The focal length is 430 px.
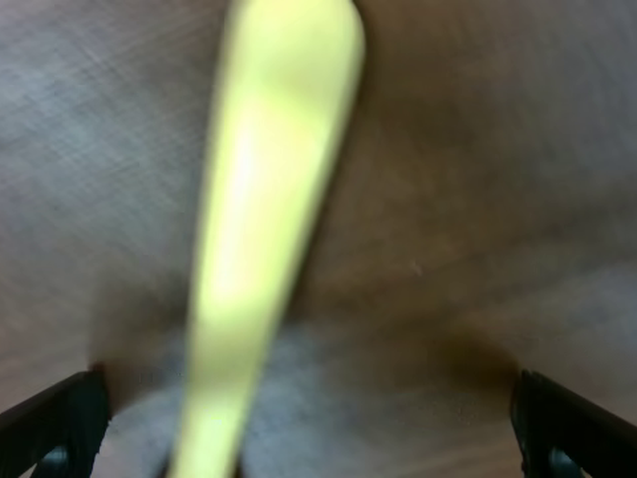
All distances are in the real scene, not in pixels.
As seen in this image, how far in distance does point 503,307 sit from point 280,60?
66mm

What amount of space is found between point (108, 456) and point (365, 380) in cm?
6.4

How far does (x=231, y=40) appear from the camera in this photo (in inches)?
2.95

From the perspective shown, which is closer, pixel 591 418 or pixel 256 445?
pixel 591 418

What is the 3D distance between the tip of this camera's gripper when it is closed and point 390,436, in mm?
22

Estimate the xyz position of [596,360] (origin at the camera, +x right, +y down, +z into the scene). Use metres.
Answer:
(0.060, 0.026, 0.093)

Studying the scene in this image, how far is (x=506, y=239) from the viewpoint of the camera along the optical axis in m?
0.086

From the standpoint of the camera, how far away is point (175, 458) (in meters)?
0.095

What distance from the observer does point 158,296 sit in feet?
0.294

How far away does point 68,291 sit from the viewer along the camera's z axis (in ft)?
0.293

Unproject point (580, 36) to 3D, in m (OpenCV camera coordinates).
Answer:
(0.047, -0.036, 0.077)

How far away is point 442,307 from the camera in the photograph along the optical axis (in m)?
0.090

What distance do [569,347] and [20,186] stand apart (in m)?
0.118

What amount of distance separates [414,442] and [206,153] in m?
0.079

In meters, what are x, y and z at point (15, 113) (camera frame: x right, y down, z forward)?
(-0.058, -0.024, 0.080)

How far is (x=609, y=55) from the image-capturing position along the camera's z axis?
7.7 centimetres

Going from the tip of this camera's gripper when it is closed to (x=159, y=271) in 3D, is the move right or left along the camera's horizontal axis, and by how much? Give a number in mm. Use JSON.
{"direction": "left", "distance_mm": 30}

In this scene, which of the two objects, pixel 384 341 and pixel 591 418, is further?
pixel 384 341

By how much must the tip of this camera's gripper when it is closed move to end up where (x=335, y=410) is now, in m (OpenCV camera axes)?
(0.006, 0.005, 0.002)

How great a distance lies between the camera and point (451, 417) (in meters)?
0.097

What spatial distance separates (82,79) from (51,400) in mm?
59

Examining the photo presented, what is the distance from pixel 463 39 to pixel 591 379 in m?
0.077

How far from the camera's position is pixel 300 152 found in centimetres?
7.5
